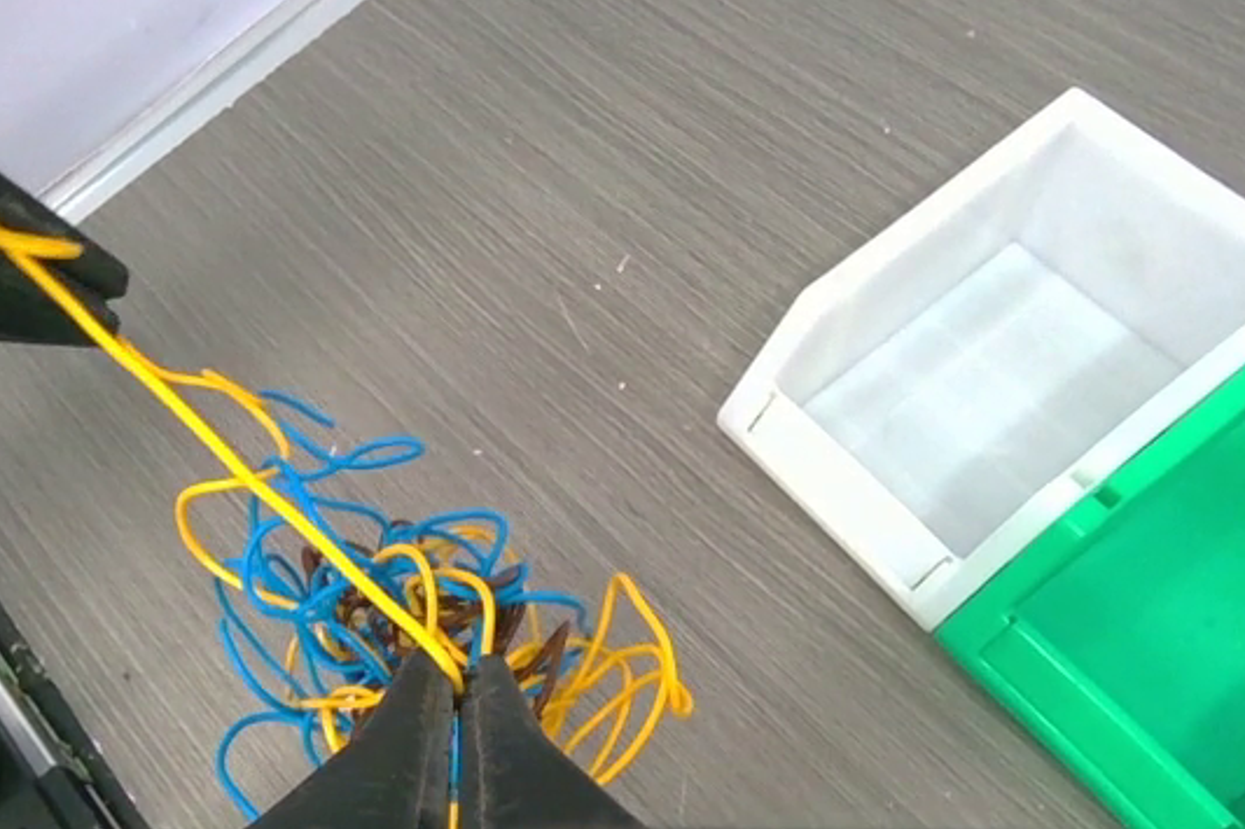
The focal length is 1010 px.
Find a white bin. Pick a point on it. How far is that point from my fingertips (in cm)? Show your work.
Where the fingertips would meet: at (453, 674), depth ≈ 14.9 cm
White bin: at (991, 353), depth ≈ 43.9 cm
Forward = object depth − fingertip depth = 43.9 − 14.9 = 29.0 cm
Right of the fingertips ≈ 22.9 cm
Down from the fingertips ≈ -10.5 cm
Straight-line distance = √(forward² + right² + down²) = √(29.0² + 22.9² + (-10.5)²) = 38.4 cm
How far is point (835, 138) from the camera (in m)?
0.493
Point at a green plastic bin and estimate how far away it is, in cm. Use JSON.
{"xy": [1218, 634], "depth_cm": 38.3}
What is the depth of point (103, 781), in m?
0.450
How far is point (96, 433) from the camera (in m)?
0.510
